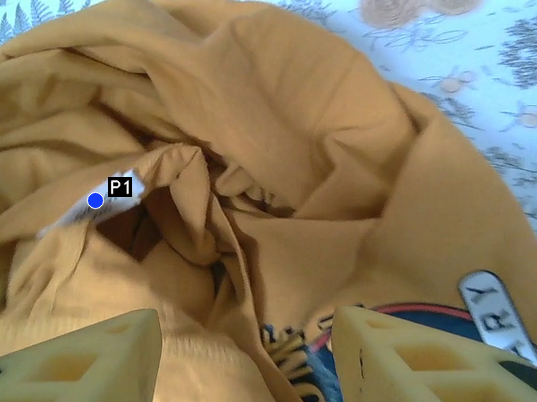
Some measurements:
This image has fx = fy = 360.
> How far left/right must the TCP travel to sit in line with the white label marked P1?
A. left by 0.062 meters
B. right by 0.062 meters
A. left by 0.062 meters
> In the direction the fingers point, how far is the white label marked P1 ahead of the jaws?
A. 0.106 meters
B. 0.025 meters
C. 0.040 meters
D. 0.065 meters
D. 0.065 meters
